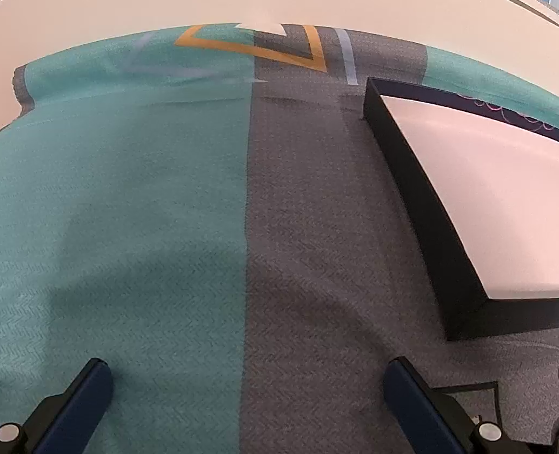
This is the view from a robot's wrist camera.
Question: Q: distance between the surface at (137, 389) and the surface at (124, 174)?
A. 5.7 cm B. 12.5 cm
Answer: B

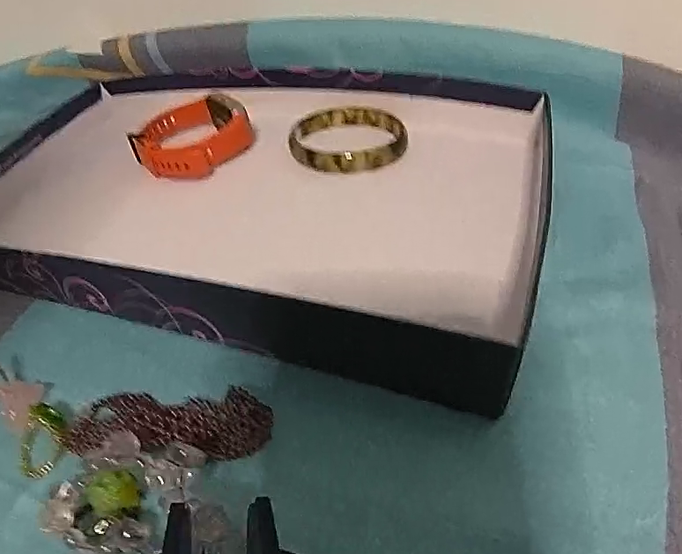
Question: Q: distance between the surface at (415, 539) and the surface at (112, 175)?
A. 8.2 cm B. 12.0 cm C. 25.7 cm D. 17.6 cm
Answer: C

